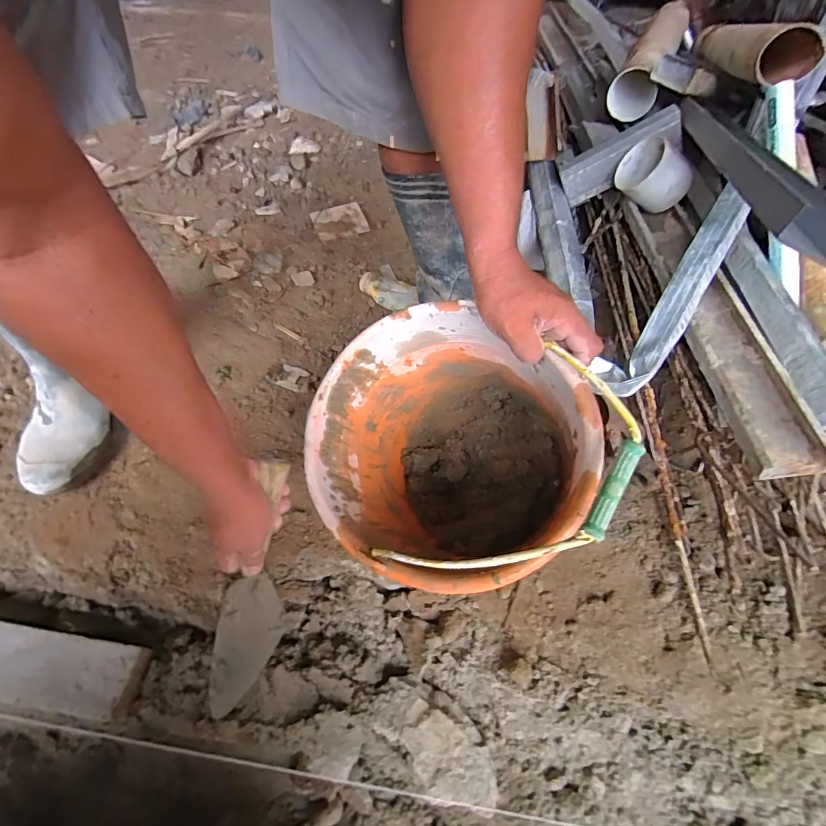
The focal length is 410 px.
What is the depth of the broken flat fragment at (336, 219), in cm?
94.0
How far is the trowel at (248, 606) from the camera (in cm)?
48.3
